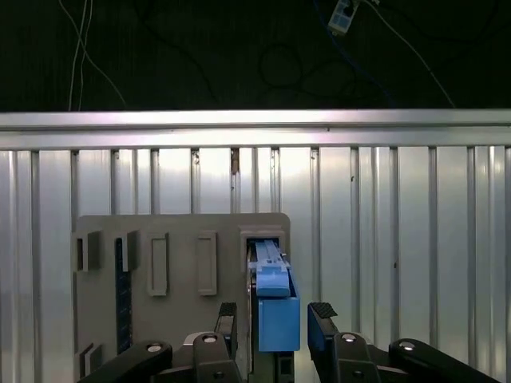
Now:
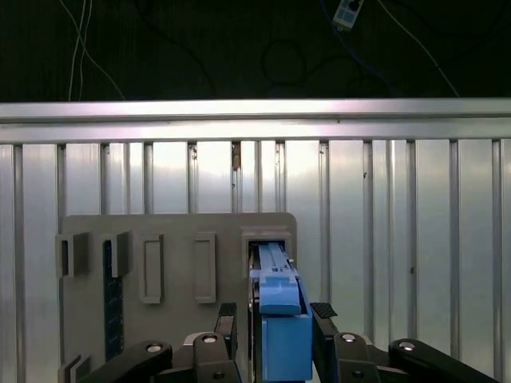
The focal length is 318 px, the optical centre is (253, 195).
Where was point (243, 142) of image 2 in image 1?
[241, 149]
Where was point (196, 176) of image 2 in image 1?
[198, 180]
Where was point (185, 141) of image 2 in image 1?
[188, 148]
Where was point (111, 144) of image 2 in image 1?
[120, 150]
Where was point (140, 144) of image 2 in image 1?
[147, 151]
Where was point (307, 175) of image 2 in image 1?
[300, 178]
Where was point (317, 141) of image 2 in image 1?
[308, 148]
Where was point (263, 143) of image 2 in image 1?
[259, 149]
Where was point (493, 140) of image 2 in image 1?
[468, 147]
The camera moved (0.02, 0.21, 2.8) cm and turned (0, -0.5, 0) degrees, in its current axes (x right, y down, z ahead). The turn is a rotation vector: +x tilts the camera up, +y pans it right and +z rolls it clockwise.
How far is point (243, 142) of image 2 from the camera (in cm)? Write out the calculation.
Same point in image 1: (241, 149)
Lens distortion: small
Without the rotation = (241, 149) rotated by (0, 0.5, 0) degrees = (244, 149)
Shift in y = 149 - 142 = 7 px, too small to triangulate
Depth by eye ≈ 28.6 cm
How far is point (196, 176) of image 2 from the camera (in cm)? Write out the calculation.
Same point in image 1: (198, 180)
Lens distortion: small
Without the rotation = (198, 180) rotated by (0, 0.5, 0) degrees = (201, 180)
Shift in x = 201 - 196 = 5 px, too small to triangulate
Depth by eye ≈ 28.8 cm
